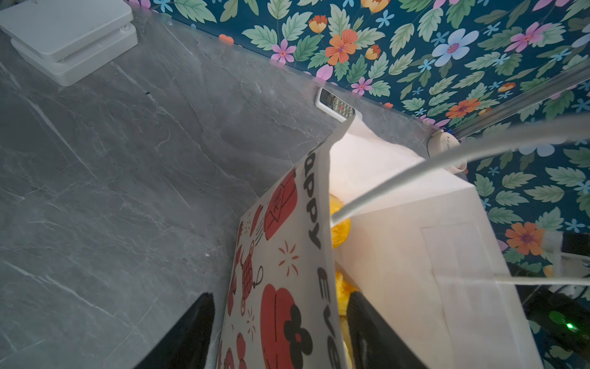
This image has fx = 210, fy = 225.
proximity winner the white box @ [67, 38] vs the printed wall @ [342, 46]	the white box
the spot at pixel [83, 317] depth estimate	0.234 meters
the spot at pixel [205, 21] depth (from camera)	0.427 meters
larger camera distance the spot at pixel [294, 18] or the spot at pixel [44, 53]	the spot at pixel [294, 18]
